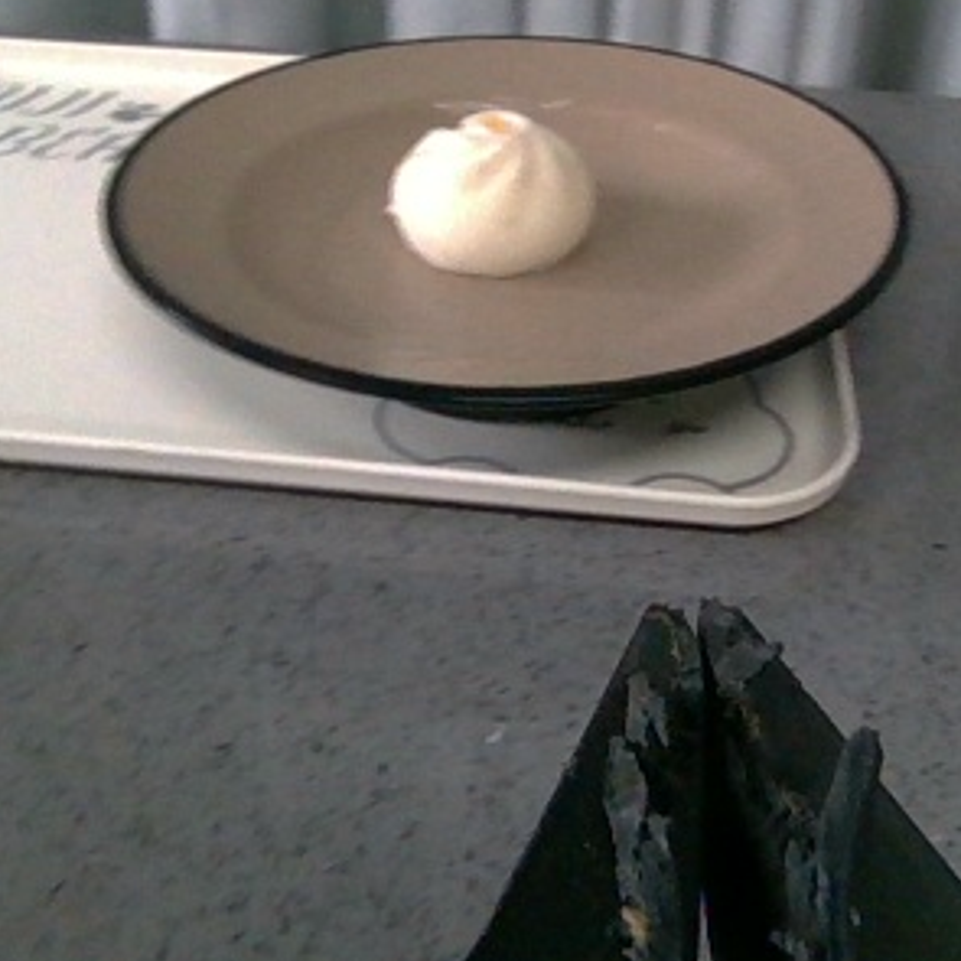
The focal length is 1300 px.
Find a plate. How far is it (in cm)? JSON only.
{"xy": [747, 226], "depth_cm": 39.1}
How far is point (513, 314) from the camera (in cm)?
36.0
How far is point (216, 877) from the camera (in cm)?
23.5
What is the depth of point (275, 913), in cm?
22.9
